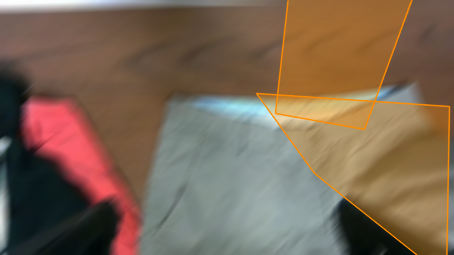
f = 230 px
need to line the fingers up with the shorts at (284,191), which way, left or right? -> Right.
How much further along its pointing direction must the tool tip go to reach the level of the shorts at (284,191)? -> Around 0.201 m.
